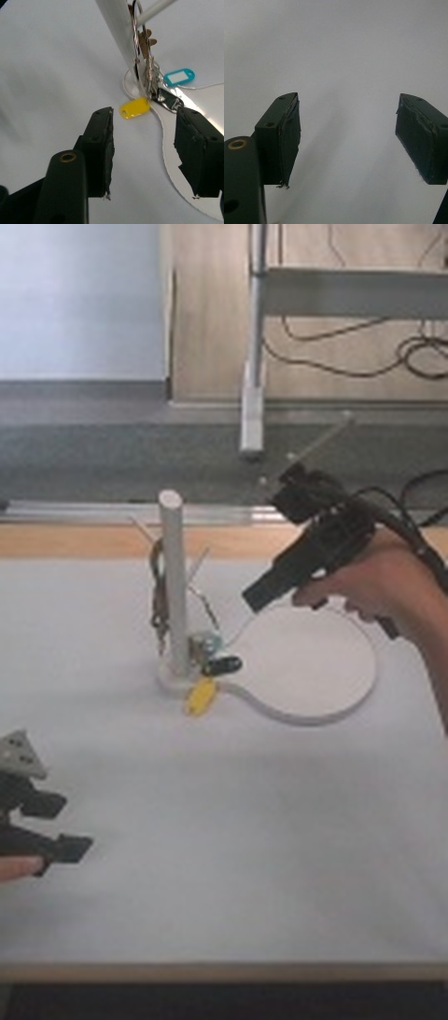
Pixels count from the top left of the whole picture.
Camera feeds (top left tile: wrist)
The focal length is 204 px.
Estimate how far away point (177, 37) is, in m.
0.303
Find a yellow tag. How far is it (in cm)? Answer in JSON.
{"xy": [135, 107], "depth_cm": 28.7}
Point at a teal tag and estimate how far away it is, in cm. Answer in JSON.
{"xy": [180, 76], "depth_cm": 28.9}
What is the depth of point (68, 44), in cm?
34.4
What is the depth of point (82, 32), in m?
0.343
